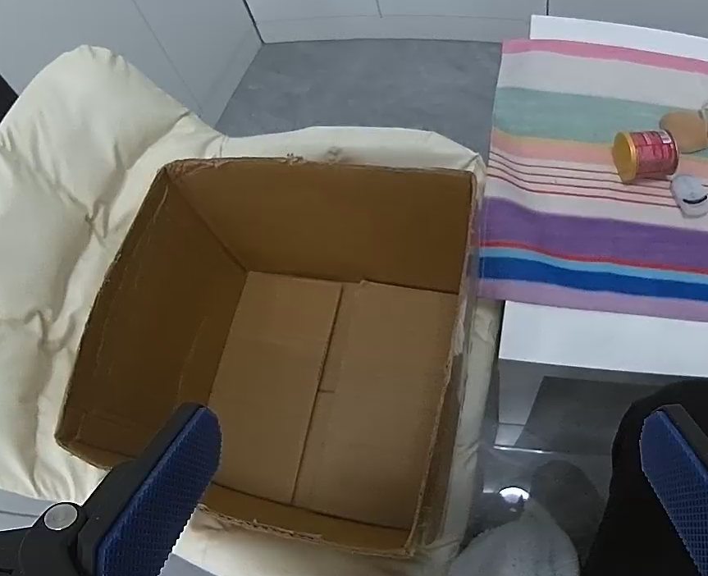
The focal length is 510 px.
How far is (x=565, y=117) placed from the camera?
0.571 m

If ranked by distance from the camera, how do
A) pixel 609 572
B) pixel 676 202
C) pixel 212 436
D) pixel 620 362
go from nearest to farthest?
pixel 212 436 → pixel 609 572 → pixel 620 362 → pixel 676 202

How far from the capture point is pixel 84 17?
2.795ft

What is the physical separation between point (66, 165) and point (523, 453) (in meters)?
0.859

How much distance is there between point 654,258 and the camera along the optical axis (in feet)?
1.547

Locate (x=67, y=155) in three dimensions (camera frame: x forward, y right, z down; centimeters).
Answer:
(50.7, -34.0, -14.7)

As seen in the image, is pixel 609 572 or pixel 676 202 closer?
pixel 609 572

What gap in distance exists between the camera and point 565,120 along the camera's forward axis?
0.570 metres

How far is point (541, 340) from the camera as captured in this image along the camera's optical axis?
18.60 inches

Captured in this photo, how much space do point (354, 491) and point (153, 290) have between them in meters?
0.288

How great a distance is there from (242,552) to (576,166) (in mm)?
539

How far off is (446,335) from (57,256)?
453mm

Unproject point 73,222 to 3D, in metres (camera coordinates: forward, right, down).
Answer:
(0.531, -0.337, -0.072)

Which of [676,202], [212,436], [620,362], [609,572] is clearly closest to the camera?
[212,436]

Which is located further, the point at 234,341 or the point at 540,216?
the point at 234,341

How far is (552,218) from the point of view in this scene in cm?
52.1

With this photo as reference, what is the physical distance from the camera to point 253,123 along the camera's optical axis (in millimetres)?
1361

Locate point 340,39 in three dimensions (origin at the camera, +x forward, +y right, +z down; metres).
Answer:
(1.427, -0.060, -0.763)

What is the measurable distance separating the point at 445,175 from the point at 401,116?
92.8 cm

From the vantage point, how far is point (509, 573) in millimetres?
370

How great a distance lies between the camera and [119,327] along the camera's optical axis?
44.5 centimetres

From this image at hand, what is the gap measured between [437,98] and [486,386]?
3.015 feet

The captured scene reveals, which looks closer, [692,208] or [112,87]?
[692,208]
